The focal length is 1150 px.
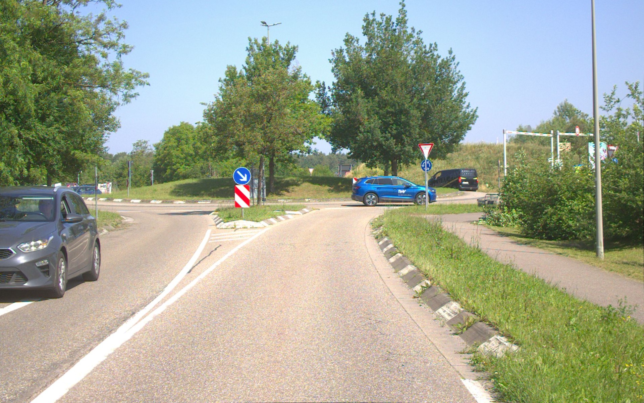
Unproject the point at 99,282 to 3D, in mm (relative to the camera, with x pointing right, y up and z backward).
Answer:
(-3309, -1267, -17264)

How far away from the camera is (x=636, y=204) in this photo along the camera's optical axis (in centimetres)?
2900

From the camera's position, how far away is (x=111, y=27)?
45.2 meters

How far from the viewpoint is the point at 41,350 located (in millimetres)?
10157

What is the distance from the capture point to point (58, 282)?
48.6ft

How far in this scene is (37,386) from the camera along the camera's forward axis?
27.6ft

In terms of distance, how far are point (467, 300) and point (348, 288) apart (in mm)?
3310

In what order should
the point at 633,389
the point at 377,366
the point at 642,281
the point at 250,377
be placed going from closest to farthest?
1. the point at 633,389
2. the point at 250,377
3. the point at 377,366
4. the point at 642,281

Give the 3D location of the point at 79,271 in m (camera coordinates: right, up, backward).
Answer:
(-3.22, -0.98, -15.38)

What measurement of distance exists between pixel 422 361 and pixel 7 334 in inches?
166

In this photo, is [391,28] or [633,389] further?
[391,28]

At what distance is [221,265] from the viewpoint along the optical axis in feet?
66.1

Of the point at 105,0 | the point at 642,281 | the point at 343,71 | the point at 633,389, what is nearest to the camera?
the point at 633,389

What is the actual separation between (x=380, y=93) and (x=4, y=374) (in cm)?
6445

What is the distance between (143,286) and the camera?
54.7 ft

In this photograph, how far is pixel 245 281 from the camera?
1740 cm

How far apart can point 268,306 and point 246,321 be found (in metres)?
1.68

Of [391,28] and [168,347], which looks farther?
[391,28]

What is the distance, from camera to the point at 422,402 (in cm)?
794

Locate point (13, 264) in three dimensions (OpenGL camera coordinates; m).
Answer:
(-3.92, -0.85, -14.70)

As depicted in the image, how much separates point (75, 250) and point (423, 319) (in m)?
5.03

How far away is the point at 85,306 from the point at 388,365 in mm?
5610

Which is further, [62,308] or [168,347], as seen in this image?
[62,308]
